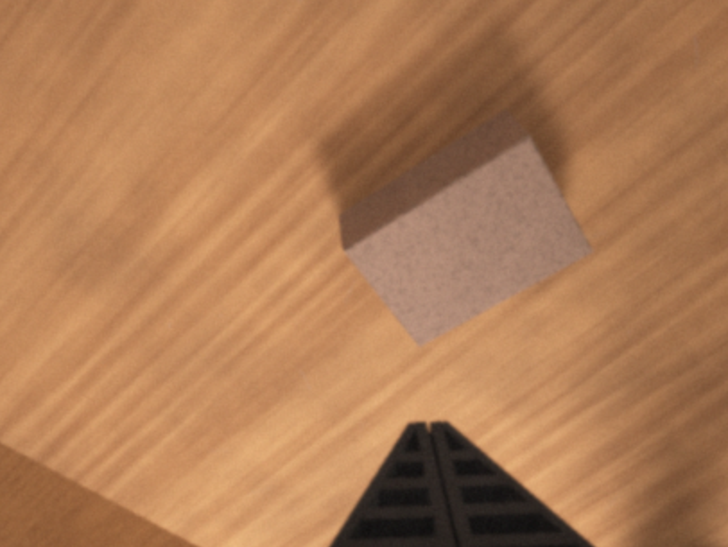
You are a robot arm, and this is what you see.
closer to viewer the spot at pixel (x=585, y=101) vs the spot at pixel (x=217, y=397):
the spot at pixel (x=585, y=101)
closer to viewer the spot at pixel (x=232, y=38) vs the spot at pixel (x=294, y=284):
the spot at pixel (x=232, y=38)
closest between the spot at pixel (x=587, y=196) and the spot at pixel (x=630, y=4):
the spot at pixel (x=630, y=4)
measured depth of the box at (x=463, y=230):
217 millimetres
the spot at pixel (x=11, y=192) range from camera:
224 millimetres
line length the box at (x=463, y=230) to the spot at pixel (x=585, y=101):
64 millimetres
